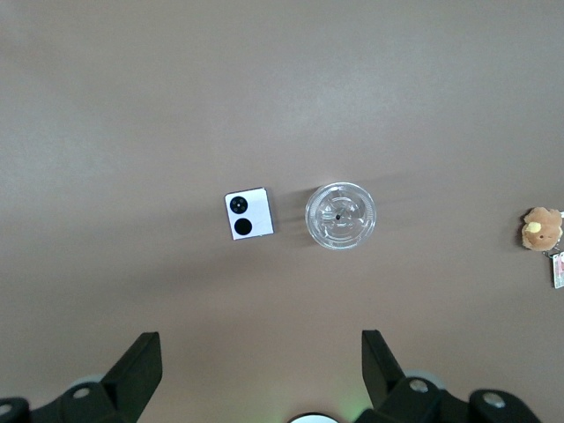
Please report the distance between the lens and point x=123, y=19.
Answer: approximately 56.0 cm
Can you tell how far point x=109, y=391 is from the camera?
Answer: approximately 11.2 cm
Could you estimate how far point x=176, y=109 is from the camera?
Answer: approximately 58.6 cm
